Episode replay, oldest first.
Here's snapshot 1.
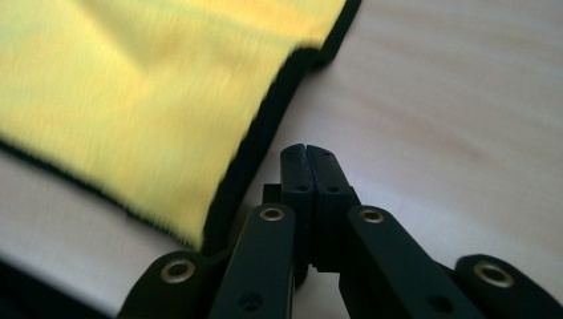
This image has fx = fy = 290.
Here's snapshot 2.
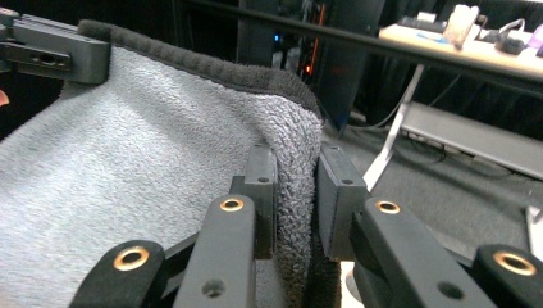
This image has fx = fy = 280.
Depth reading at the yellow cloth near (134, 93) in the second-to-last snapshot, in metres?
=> approx. 0.153 metres
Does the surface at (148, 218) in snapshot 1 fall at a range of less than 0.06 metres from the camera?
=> no
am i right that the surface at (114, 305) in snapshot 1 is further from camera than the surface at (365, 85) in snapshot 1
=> no
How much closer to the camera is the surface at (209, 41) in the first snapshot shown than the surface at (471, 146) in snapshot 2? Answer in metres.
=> 1.178 metres
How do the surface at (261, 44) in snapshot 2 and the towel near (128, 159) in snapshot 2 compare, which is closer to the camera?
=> the towel near (128, 159) in snapshot 2
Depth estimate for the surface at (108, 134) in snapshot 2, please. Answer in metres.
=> approx. 0.134 metres
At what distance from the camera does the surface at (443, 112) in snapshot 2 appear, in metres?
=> approx. 1.348 metres
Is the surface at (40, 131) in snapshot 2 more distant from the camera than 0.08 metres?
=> yes
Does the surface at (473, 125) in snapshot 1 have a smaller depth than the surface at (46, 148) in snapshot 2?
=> no
